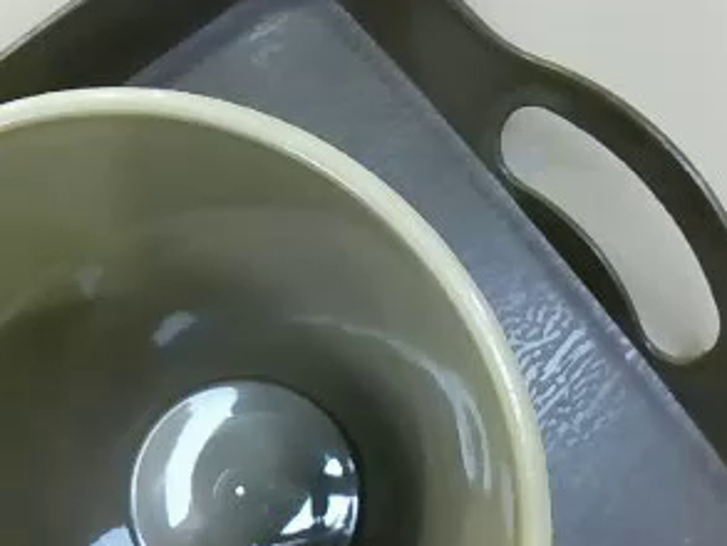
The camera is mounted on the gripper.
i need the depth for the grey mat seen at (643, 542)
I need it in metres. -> Approximately 0.237 meters.
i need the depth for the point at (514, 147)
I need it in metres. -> Approximately 0.266 meters.
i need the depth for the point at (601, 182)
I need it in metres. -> Approximately 0.264 meters.
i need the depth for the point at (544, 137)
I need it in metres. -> Approximately 0.266 meters.
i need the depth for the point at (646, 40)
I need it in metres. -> Approximately 0.275 meters.
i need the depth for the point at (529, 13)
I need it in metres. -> Approximately 0.276 meters.
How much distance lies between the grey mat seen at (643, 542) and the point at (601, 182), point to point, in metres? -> They're about 0.105 meters apart.
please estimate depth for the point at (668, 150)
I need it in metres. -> The camera is 0.224 meters from the point at (668, 150).
